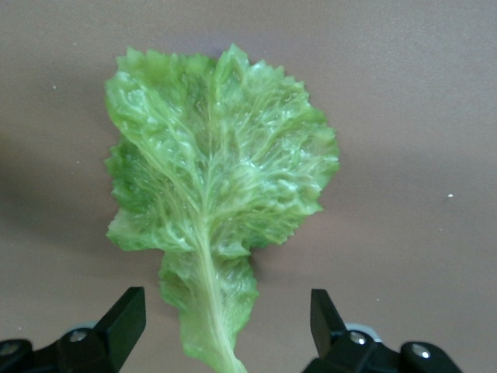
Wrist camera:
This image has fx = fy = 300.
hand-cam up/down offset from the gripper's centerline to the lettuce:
8 cm up
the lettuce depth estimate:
14 cm
